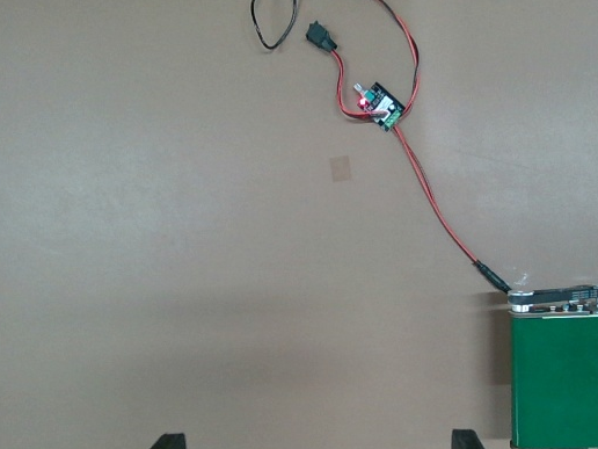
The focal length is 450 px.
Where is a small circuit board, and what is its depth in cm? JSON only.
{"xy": [376, 99], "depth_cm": 53.1}
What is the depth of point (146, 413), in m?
0.602
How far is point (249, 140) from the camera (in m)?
0.554
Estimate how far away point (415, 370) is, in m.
0.569
